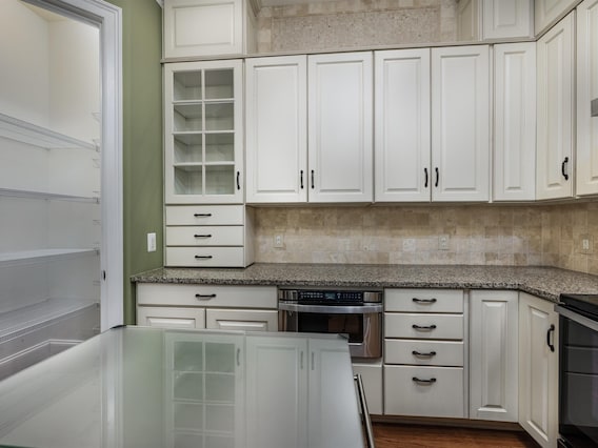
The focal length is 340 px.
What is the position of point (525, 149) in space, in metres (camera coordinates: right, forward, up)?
(1.49, 2.32, 0.49)

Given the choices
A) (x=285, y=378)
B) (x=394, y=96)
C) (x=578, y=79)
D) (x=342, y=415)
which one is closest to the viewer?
(x=342, y=415)

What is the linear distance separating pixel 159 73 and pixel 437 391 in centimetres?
281

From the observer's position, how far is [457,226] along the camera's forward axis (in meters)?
2.70

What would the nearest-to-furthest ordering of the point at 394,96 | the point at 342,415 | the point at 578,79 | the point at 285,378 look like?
the point at 342,415, the point at 285,378, the point at 578,79, the point at 394,96

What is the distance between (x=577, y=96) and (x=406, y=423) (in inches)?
84.0

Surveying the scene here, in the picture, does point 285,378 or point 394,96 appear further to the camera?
point 394,96

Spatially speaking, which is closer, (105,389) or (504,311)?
(105,389)

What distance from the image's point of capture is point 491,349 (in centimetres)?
205

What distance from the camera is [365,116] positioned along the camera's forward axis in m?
2.40

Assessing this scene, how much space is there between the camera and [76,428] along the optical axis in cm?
65

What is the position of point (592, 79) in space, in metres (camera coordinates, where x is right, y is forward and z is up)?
(1.52, 1.84, 0.75)

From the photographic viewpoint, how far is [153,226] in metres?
2.38

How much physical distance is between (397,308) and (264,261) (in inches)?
45.5

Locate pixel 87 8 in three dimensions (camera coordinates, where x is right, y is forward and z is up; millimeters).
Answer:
(-1185, 1888, 1208)

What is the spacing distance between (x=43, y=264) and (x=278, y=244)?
1574 millimetres

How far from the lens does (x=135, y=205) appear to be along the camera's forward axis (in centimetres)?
218

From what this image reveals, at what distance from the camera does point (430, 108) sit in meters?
2.36

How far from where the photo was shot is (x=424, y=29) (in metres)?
2.74

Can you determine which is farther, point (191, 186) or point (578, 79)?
point (191, 186)

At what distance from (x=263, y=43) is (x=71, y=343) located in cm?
262

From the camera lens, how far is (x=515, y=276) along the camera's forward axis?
223 centimetres

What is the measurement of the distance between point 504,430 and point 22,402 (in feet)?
8.11
